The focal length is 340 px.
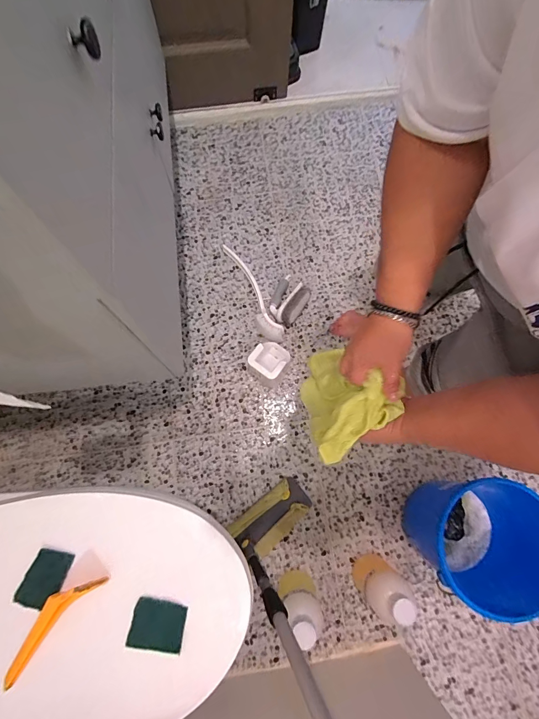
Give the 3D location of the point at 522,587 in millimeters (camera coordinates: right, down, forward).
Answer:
(515, 463, 681)

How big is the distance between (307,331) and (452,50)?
82.1 centimetres

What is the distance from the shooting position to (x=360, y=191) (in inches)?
45.98

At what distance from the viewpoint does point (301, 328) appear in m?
1.048

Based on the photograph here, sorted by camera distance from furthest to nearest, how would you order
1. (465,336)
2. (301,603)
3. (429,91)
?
(301,603) → (465,336) → (429,91)

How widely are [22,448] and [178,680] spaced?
788 millimetres

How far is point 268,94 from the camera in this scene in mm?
1174

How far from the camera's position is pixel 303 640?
0.657 metres

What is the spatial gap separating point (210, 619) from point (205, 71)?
1.445m

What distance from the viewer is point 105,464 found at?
93.8cm

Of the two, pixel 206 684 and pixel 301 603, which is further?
pixel 301 603

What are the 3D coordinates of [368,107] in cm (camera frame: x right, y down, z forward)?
(36.3, -92.5, 123.3)

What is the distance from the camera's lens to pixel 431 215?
30.6 centimetres

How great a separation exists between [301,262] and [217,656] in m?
0.985

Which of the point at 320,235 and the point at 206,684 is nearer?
the point at 206,684

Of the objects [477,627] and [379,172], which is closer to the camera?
[477,627]

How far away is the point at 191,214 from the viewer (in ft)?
3.727

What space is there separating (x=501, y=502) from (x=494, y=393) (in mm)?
634

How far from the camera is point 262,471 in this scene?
0.936 meters

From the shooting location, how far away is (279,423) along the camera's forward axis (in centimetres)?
97.0

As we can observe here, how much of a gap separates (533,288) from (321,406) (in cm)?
33.0

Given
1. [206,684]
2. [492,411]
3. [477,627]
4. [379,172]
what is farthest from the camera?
[379,172]

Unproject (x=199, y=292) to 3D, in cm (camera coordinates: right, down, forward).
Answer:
(-22.5, -21.6, 107.9)
